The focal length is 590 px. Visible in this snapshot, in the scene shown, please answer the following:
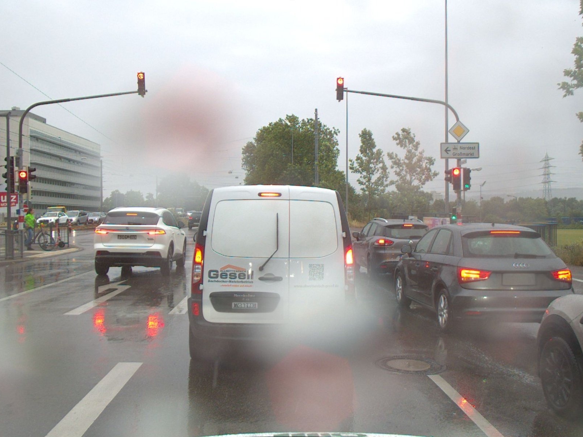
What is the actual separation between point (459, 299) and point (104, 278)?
933cm

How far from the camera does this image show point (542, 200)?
2248 cm

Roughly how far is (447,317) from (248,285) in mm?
3243

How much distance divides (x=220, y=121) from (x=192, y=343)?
2.05 m

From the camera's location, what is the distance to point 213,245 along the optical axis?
5749mm

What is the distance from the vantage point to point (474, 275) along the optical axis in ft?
24.3

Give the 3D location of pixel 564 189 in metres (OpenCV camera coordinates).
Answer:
(10.25, -1.06, 22.14)

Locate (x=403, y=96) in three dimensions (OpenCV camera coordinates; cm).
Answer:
(441, -459, 2326)

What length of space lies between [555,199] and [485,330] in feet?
55.5

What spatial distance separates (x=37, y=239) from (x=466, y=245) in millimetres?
20143

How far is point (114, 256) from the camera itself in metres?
14.0

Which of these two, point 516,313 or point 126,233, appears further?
point 126,233

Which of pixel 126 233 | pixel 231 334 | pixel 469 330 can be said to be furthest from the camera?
pixel 126 233

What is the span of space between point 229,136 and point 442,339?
3.86m

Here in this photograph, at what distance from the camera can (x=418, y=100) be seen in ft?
76.2

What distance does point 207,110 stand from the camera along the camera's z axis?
18.7ft

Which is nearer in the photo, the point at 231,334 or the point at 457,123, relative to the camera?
the point at 231,334

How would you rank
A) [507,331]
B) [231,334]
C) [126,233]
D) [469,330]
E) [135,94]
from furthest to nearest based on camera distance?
1. [135,94]
2. [126,233]
3. [469,330]
4. [507,331]
5. [231,334]

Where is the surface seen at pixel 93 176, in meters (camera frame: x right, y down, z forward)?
(-4.74, -0.95, 14.09)

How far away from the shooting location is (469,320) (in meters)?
7.36

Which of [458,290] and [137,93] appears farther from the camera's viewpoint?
[137,93]

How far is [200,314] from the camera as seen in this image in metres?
5.73

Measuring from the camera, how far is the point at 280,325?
18.7 ft
